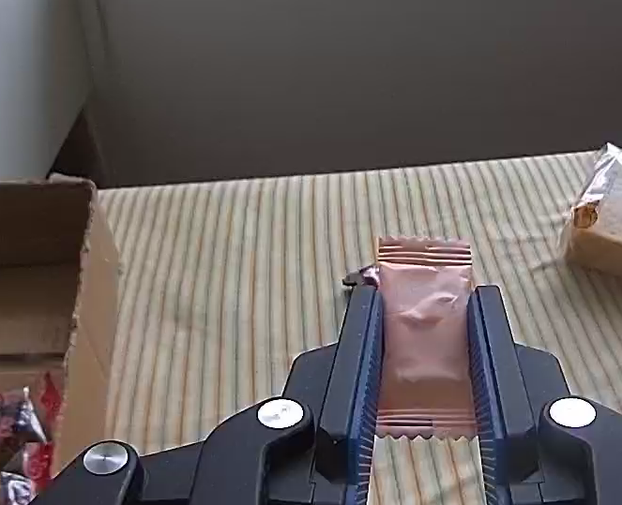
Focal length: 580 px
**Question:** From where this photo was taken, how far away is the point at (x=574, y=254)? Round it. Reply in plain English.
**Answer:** The camera is 13 inches from the point at (x=574, y=254).

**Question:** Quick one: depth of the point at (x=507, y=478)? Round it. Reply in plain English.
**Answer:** Depth: 3 inches.

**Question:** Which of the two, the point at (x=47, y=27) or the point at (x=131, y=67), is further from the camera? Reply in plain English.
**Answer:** The point at (x=131, y=67) is further away.

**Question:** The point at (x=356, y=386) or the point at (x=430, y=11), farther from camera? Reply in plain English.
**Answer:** I think the point at (x=430, y=11).

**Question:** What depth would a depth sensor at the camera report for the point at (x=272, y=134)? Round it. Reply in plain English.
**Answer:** Roughly 34 inches from the viewpoint.

